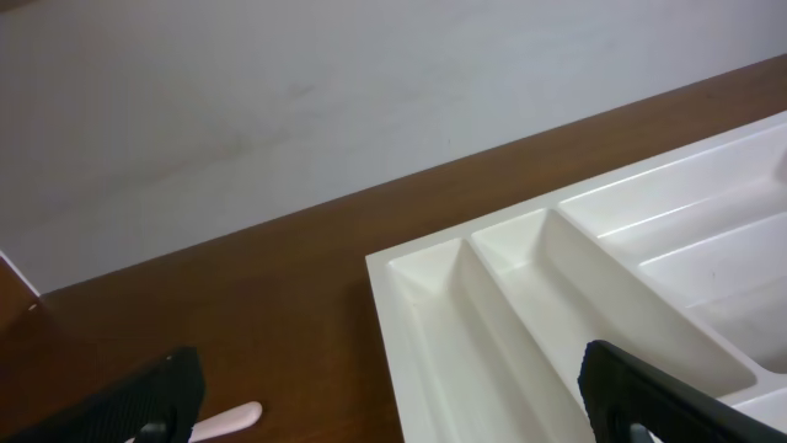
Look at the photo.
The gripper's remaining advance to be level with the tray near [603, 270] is 17.6 cm.
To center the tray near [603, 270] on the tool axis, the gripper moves 15.3 cm right and 8.7 cm down.
